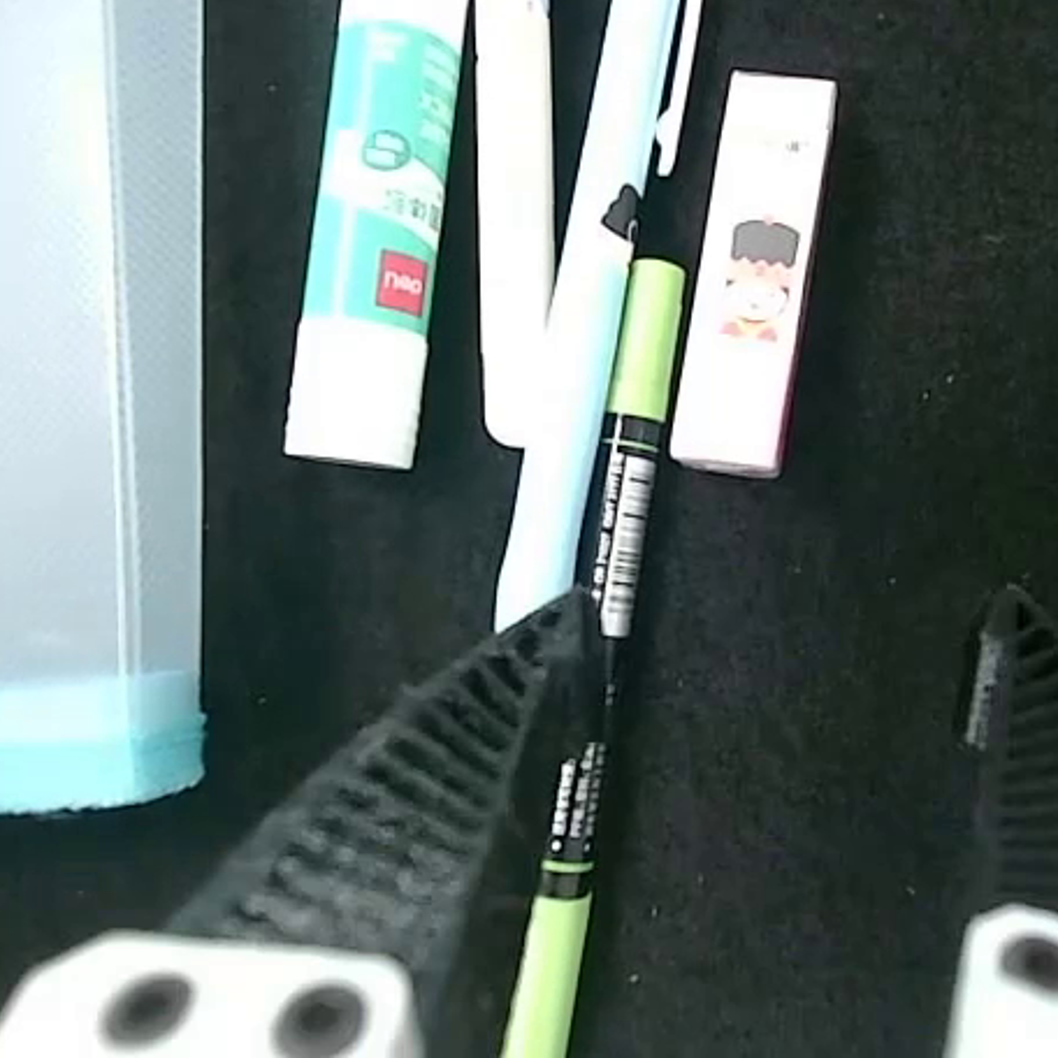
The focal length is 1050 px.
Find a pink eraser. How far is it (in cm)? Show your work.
Position in the image: (755, 267)
Endpoints: (723, 473), (783, 76)
Span in the image = sqrt((783 - 723)^2 + (473 - 76)^2) = 402 px
Physical span: about 6.0 cm
Distance = focal length * physical span / span in the image = 1050 * 6.0 / 402 = 15.7 cm
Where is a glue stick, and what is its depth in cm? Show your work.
Position in the image: (379, 237)
Endpoints: (316, 198), (441, 212)
Span in the image = sqrt((441 - 316)^2 + (212 - 198)^2) = 126 px
Physical span: about 1.9 cm
Distance = focal length * physical span / span in the image = 1050 * 1.9 / 126 = 15.8 cm
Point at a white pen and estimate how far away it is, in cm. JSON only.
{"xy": [511, 175], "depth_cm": 17.1}
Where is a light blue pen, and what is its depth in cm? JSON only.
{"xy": [599, 295], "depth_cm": 16.3}
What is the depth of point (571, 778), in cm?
16.1
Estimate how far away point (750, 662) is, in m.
0.17
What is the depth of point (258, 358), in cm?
18.6
